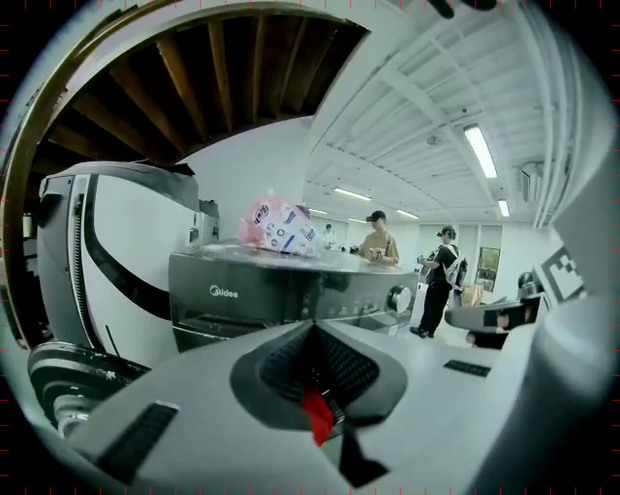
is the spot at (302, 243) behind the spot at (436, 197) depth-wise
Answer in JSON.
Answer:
{"value": false}
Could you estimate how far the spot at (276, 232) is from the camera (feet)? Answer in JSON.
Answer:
{"value_ft": 1.3}
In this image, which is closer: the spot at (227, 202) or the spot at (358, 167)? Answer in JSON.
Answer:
{"value": "spot at (227, 202)"}
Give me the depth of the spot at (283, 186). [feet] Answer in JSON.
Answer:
{"value_ft": 5.3}
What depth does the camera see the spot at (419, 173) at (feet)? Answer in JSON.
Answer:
{"value_ft": 7.6}
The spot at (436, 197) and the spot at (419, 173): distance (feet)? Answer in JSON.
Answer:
{"value_ft": 4.1}
